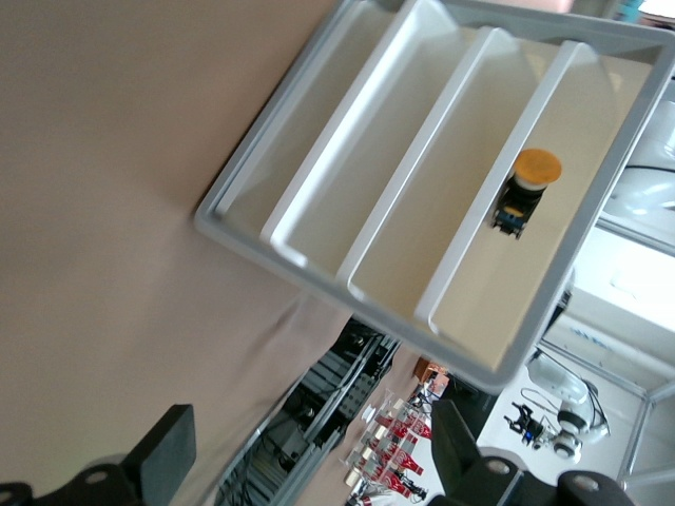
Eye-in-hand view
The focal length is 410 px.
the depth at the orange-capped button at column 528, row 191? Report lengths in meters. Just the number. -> 0.342
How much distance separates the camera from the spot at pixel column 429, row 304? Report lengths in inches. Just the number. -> 12.2
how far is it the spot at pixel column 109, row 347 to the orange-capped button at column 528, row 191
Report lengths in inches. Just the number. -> 15.4
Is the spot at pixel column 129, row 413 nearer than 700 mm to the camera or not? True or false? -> true
